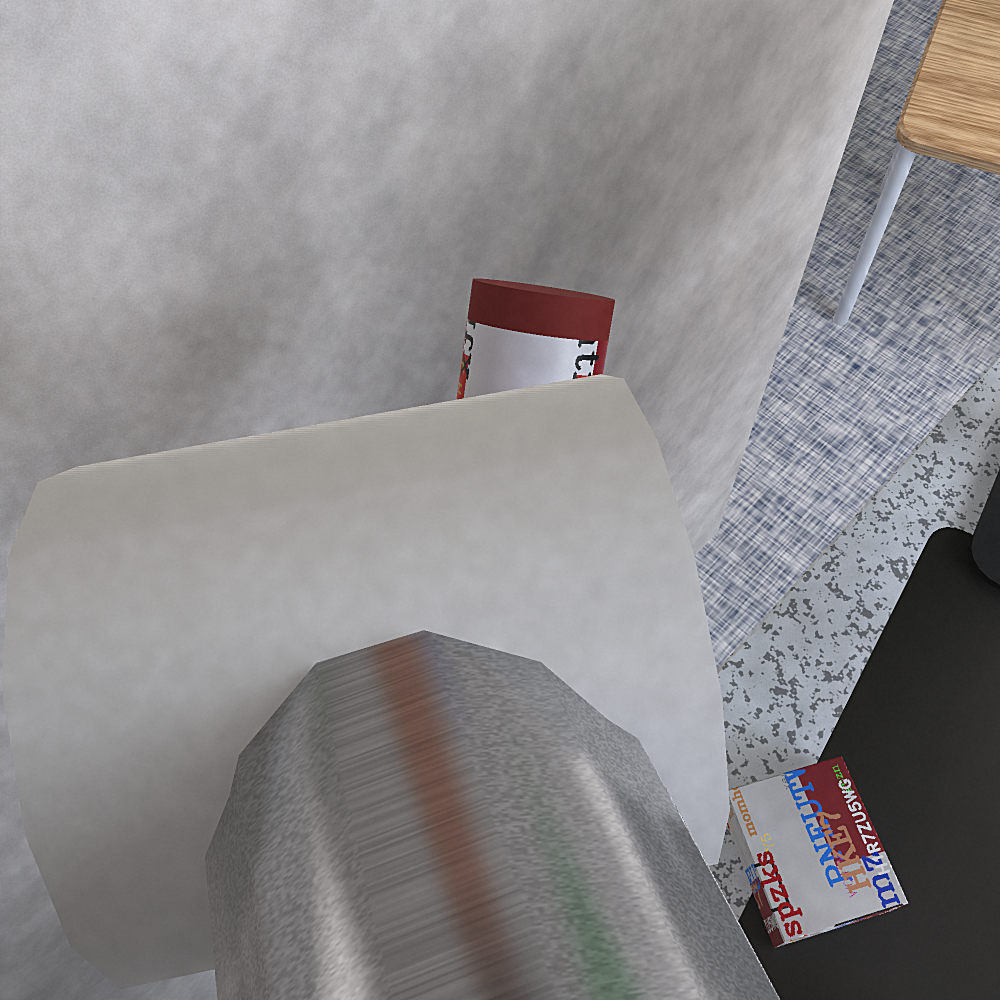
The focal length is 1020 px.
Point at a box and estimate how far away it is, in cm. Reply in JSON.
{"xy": [811, 852], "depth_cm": 57.5}
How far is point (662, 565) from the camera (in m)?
0.174
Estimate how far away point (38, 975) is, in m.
0.811
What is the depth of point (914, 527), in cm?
70.6
